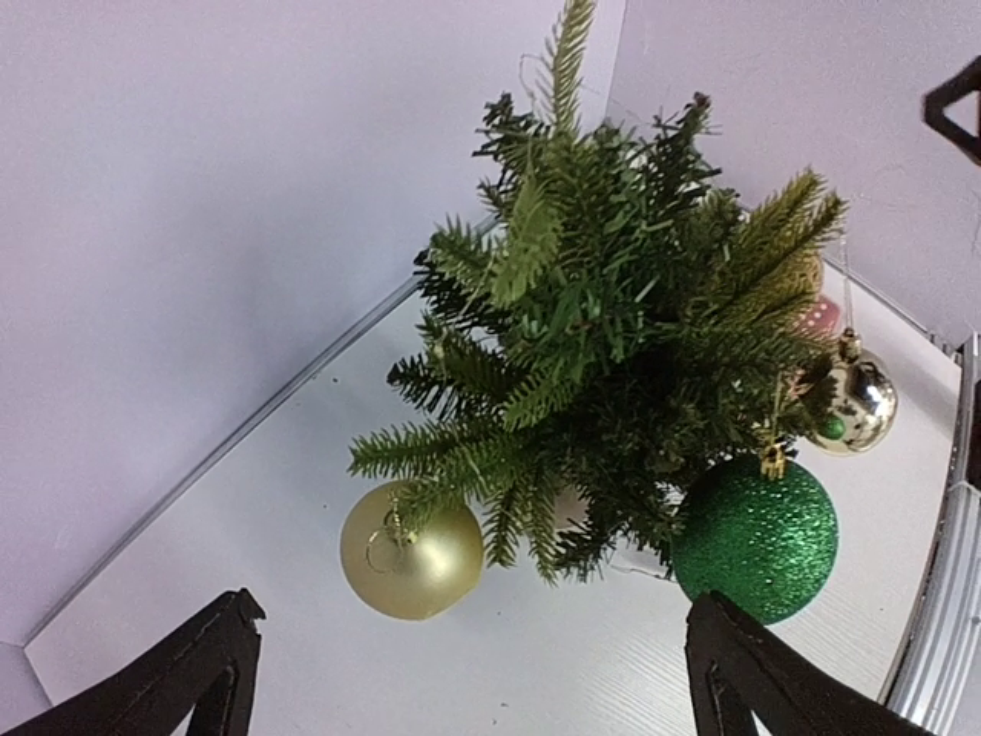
**Suppose the camera were aimed squarely at the gold bauble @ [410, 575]. Which way, right or left, should it pan to center the sparkly green ball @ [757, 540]?**
right

**To crop away whatever lies beyond the sparkly green ball, on the side opposite the gold bauble, which edge of the image would you trim, right or left?**
right

